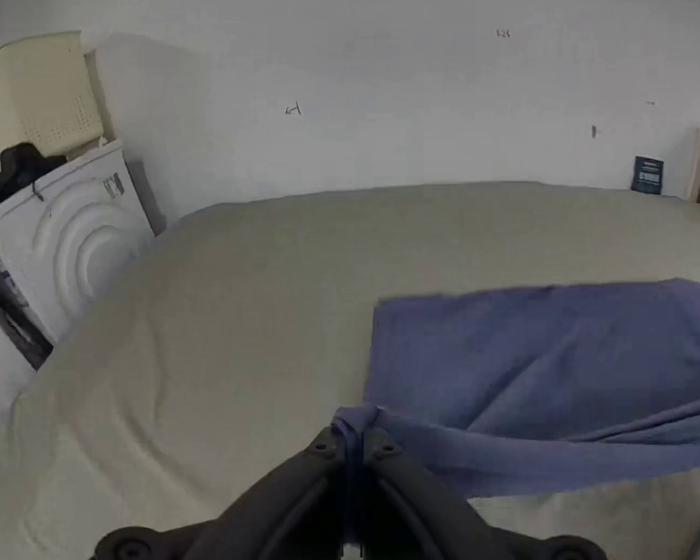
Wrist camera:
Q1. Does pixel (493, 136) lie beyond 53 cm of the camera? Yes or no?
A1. yes

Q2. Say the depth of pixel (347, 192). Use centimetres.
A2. 90.5

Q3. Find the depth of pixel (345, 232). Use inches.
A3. 26.0

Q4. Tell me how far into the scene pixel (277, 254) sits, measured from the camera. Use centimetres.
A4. 61.6

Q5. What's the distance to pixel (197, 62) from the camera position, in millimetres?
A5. 762

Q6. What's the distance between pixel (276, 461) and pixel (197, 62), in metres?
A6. 1.101

